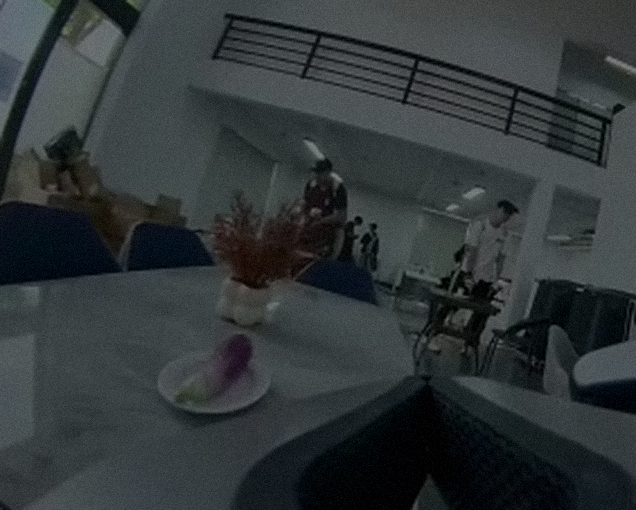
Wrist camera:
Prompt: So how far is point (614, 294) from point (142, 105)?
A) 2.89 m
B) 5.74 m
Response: B

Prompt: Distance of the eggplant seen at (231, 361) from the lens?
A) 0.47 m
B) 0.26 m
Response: A

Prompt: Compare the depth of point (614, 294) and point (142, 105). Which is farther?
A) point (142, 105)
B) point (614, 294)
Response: A

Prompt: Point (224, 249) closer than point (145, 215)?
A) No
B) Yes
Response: B

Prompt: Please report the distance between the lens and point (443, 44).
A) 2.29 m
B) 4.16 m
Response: B

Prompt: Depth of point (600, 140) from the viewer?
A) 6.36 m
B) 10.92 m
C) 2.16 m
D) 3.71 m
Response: D

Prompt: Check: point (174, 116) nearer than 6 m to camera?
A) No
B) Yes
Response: B

